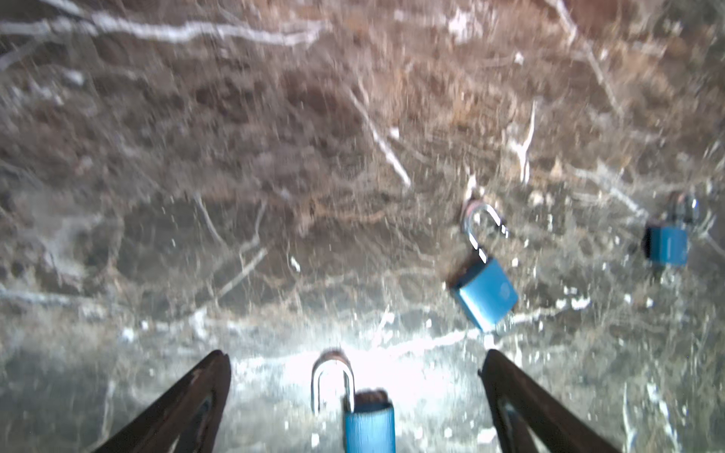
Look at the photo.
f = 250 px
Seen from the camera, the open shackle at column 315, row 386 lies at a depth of 19.0 cm.
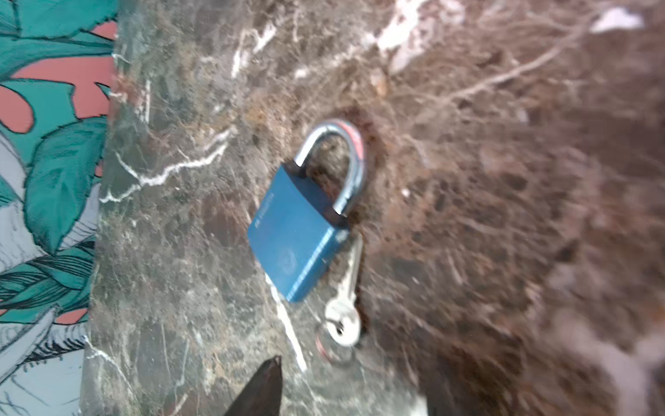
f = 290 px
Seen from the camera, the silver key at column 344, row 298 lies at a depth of 12.0 cm.
